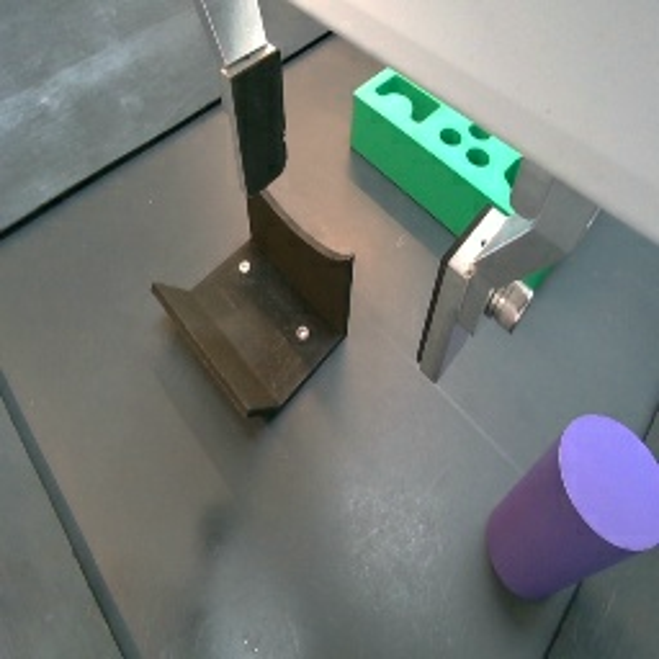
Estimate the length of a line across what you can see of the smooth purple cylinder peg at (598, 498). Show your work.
Actual span ≈ 10.5 cm
Endpoints: (509, 588), (647, 450)
Apparent span = √((647 − 509)² + (588 − 450)²) = 195 px
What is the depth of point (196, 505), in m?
0.28
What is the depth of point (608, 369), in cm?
33.2
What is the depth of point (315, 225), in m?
0.40
